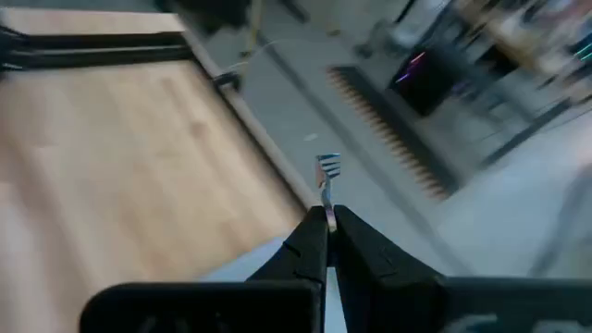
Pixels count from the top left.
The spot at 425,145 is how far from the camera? 2.5 meters.
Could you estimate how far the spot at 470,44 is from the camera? 2.7 meters.
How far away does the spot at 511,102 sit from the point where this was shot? 3.0 meters.
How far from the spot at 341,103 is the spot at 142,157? 2.1 meters.
